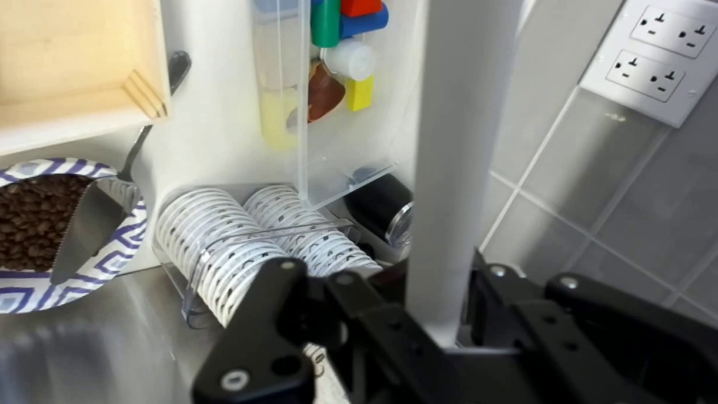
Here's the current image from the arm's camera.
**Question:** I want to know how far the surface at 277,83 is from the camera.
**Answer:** Its depth is about 44.4 cm.

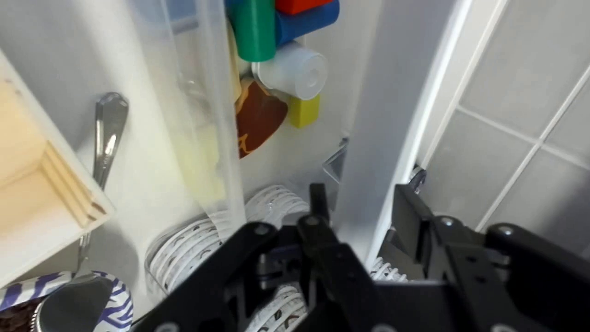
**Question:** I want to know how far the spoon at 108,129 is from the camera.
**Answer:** Its depth is about 21.0 cm.

